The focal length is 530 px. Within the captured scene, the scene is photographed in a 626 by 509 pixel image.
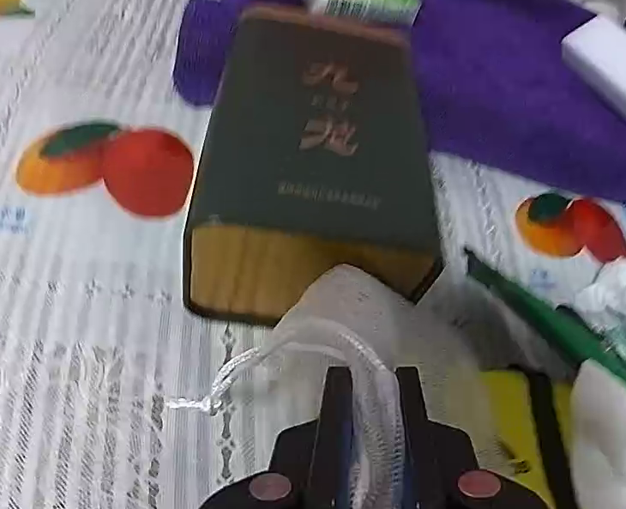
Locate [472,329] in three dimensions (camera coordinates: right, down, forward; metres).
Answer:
(0.068, 0.032, 0.218)

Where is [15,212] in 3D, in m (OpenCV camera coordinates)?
(-0.127, -0.017, 0.199)

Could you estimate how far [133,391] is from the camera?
17.2 centimetres

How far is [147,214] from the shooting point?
21.4cm

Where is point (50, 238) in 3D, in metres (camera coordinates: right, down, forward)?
(-0.108, -0.006, 0.197)

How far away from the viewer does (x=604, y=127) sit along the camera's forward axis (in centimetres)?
32.9

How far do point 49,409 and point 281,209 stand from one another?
107 millimetres

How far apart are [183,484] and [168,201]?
117 mm

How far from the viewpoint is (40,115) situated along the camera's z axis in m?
0.229

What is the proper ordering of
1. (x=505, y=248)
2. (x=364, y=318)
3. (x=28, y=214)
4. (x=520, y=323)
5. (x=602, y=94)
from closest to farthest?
(x=364, y=318)
(x=28, y=214)
(x=520, y=323)
(x=505, y=248)
(x=602, y=94)

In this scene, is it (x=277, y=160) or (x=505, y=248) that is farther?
(x=505, y=248)

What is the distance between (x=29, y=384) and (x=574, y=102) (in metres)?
0.374

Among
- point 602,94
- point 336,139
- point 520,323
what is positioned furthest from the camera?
point 602,94

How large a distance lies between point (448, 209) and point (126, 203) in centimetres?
15.1

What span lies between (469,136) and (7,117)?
23.9 centimetres

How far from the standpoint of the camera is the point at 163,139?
238 millimetres

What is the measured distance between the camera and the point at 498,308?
227 millimetres

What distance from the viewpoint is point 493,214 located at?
259 mm

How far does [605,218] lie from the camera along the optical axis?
0.282 metres

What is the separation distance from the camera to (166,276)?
200mm

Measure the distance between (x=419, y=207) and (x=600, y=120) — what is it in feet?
0.840

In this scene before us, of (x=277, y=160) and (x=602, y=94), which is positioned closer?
(x=277, y=160)

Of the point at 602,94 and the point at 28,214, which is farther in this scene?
the point at 602,94
